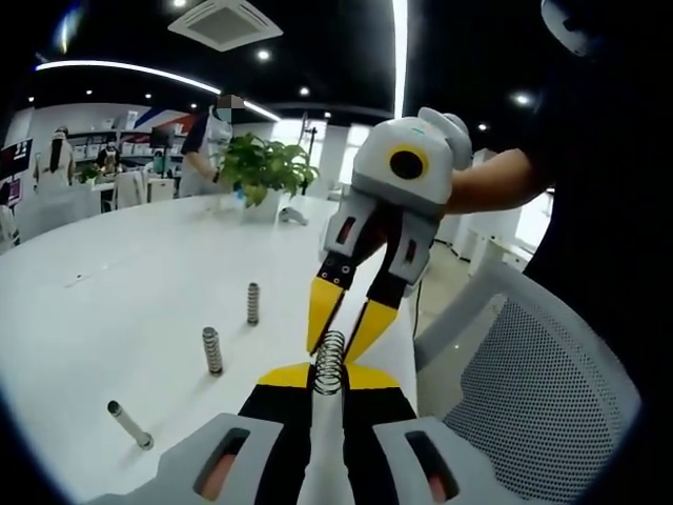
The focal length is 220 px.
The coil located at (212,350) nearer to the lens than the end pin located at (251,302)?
Yes
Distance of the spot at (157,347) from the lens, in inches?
7.1 inches
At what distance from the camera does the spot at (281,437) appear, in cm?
4.8 centimeters
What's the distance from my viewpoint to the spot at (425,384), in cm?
25.9 centimeters
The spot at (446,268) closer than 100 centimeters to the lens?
No
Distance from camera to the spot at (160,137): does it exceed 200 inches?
No
